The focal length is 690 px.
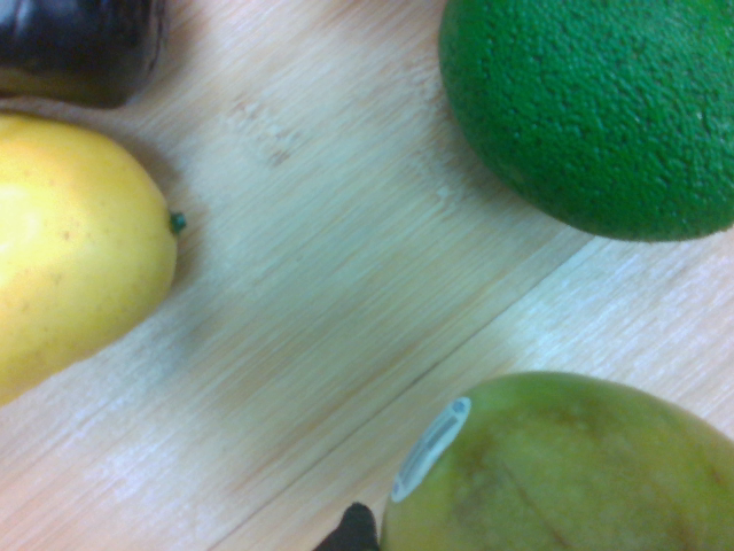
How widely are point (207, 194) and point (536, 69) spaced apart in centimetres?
8.4

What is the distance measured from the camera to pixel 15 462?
172mm

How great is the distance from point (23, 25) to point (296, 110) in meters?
0.063

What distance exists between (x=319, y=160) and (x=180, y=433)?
0.251 ft

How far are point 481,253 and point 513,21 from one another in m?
0.066

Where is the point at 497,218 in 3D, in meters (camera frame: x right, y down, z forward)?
(0.033, -0.013, 0.176)

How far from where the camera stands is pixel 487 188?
0.175 metres

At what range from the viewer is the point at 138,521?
0.176 metres

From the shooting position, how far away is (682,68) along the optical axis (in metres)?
0.117

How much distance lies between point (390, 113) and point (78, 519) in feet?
0.417

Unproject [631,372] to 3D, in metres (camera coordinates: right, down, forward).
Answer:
(0.068, 0.027, 0.182)

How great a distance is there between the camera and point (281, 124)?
169 mm

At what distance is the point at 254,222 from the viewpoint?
0.171 metres

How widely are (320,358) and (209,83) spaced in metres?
0.072

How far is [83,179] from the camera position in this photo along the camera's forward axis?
0.442 feet

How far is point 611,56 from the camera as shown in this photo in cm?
11.9

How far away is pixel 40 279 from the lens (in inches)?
5.14

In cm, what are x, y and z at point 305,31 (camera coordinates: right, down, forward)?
(-1.5, -5.7, 16.8)
